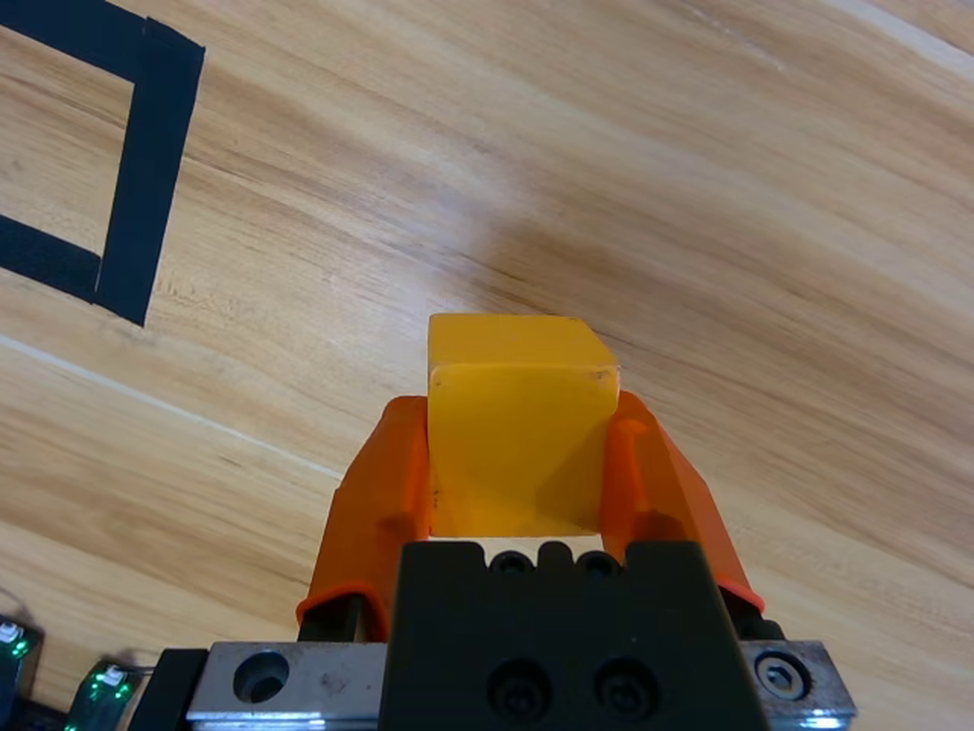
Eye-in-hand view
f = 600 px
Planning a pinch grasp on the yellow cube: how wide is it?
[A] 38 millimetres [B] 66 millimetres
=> A
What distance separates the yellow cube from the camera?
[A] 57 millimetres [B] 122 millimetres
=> B
